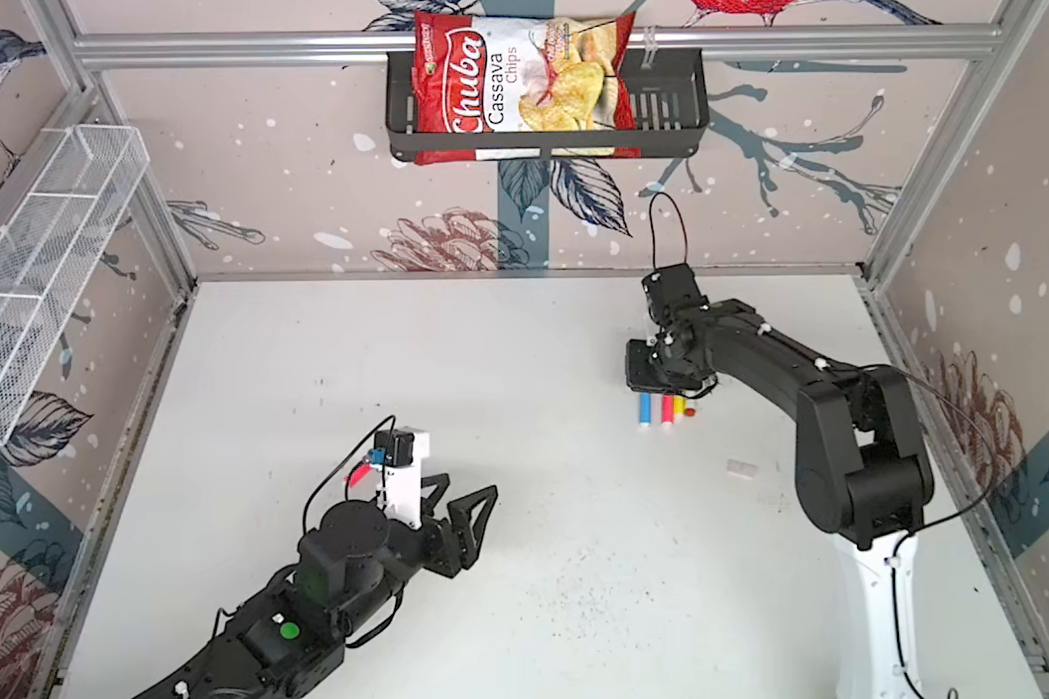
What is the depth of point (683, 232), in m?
0.976
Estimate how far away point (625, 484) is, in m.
0.980
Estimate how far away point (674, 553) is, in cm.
92.7
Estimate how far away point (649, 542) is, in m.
0.926
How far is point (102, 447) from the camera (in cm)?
106.4
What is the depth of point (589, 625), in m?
0.861
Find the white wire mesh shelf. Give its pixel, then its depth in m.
(44, 239), 0.848 m
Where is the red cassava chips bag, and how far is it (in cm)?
(493, 90), 89.6 cm
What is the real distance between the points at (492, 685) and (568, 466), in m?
0.298
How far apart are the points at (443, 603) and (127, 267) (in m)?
0.702
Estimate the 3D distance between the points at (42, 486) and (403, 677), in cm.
50.1
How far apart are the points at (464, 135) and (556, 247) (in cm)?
38.6
